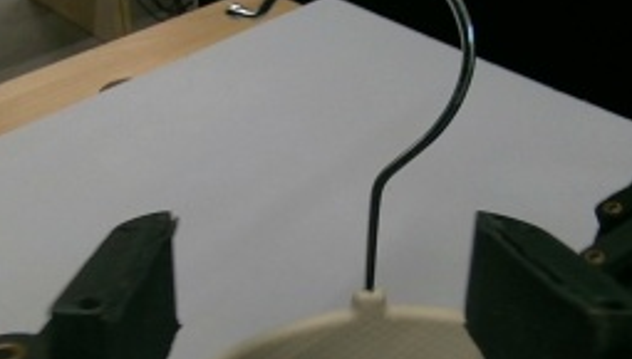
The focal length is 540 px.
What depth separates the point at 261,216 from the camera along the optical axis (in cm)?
32.4

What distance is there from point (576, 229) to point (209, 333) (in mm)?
236

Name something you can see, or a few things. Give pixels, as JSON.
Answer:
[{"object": "metal hook", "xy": [373, 236]}]

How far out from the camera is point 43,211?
306 mm

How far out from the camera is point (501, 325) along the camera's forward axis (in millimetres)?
92

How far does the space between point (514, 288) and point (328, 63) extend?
40.4 cm

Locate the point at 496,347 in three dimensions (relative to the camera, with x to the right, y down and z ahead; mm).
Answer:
(31, 29, 94)

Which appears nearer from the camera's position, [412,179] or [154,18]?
[412,179]

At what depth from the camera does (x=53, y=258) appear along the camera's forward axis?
28.1cm

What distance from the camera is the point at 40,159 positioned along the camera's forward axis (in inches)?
13.40

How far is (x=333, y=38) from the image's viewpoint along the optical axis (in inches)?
20.05

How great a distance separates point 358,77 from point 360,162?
0.112 m

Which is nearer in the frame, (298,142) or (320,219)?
(320,219)

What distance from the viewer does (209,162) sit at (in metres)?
0.358

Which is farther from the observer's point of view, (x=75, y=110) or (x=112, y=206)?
(x=75, y=110)

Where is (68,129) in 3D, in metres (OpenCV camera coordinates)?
(-0.174, -0.035, 0.367)

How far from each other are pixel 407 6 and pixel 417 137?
2.360 feet

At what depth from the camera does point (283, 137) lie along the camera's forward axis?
0.387 metres
